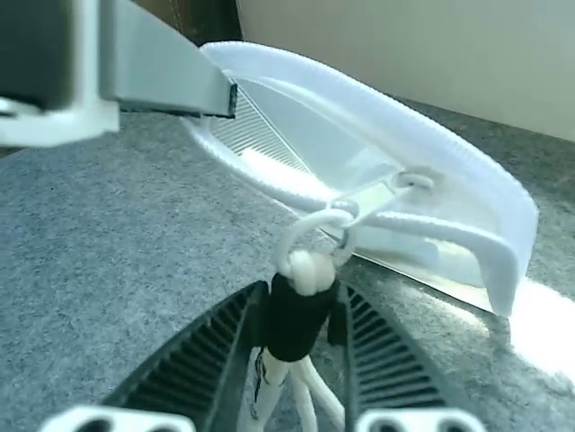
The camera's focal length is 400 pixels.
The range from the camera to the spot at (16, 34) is 7.9 centimeters.
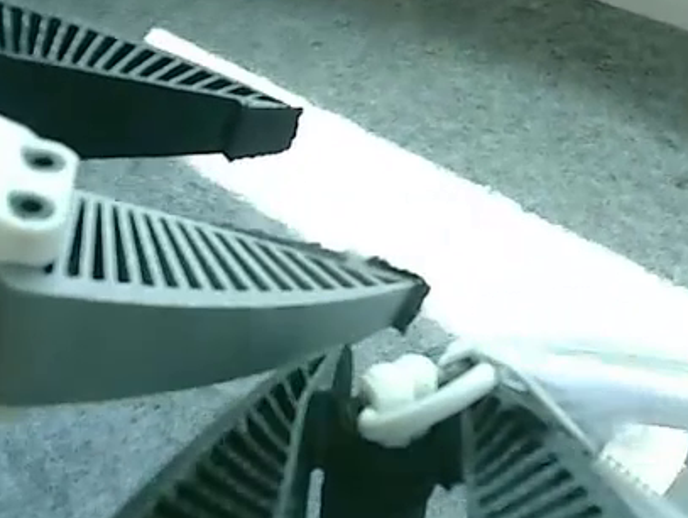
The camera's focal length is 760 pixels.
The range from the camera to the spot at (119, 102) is 14.9 centimeters.
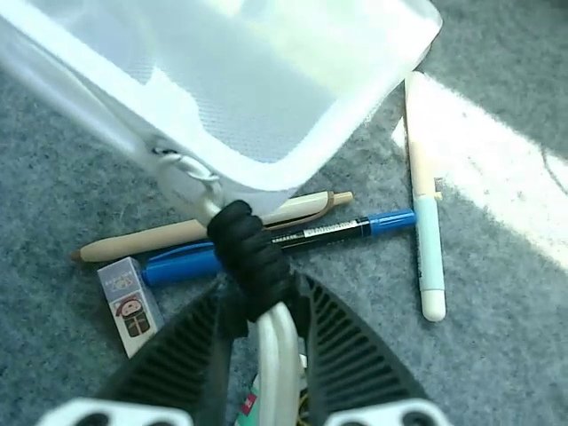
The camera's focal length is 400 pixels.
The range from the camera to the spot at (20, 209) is 20.5 centimeters.
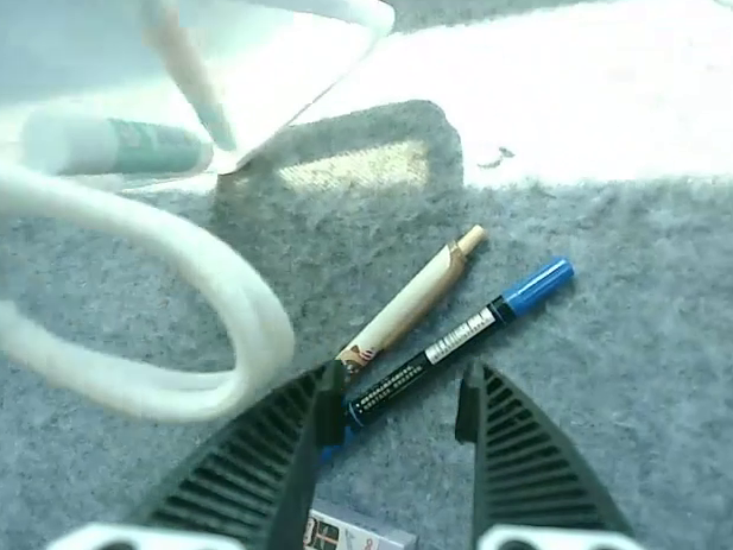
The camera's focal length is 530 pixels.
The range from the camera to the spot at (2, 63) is 36.5 centimeters.
